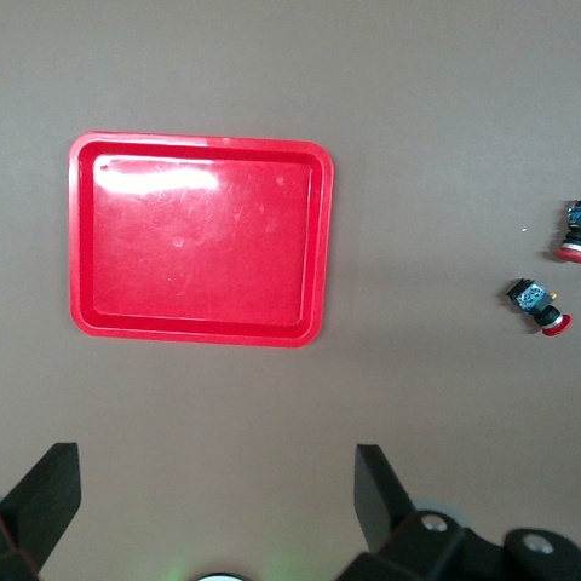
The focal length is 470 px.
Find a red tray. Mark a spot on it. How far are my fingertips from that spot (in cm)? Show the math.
Where the fingertips would meet: pixel (217, 473), depth ~ 16.4 cm
Red tray: pixel (201, 242), depth ~ 63.2 cm
Forward = object depth - fingertip depth = 63.2 - 16.4 = 46.8 cm
Right of the fingertips ~ -5.1 cm
Down from the fingertips ~ -13.4 cm
Distance = sqrt(forward**2 + right**2 + down**2) = sqrt(46.8**2 + (-5.1)**2 + (-13.4)**2) = 48.9 cm
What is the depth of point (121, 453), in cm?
68.9
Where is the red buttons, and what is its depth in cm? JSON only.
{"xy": [539, 301], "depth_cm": 61.4}
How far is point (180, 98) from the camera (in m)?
0.60
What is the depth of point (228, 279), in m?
0.64
